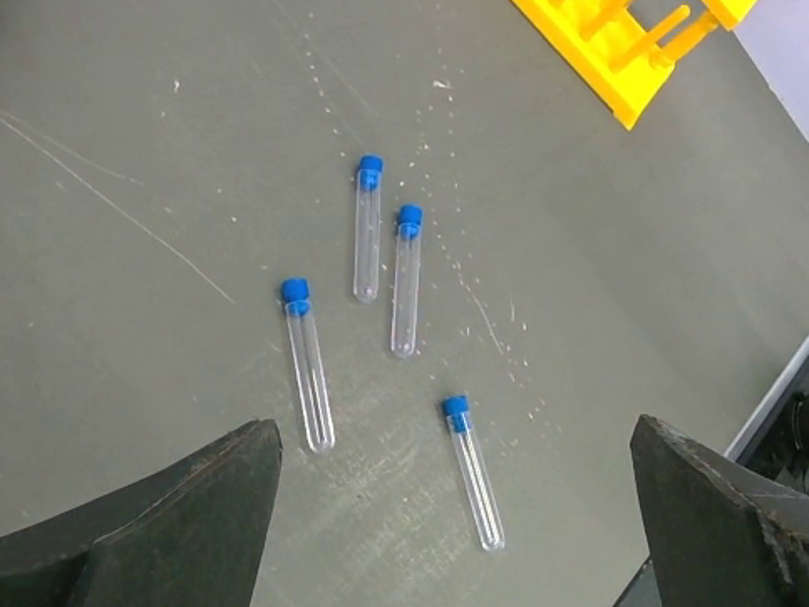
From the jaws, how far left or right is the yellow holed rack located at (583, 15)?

About 93 mm to the right, I think.

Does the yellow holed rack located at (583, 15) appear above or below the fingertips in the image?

The yellow holed rack located at (583, 15) appears above the fingertips in the image.

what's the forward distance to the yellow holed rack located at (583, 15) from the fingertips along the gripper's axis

413 mm more.

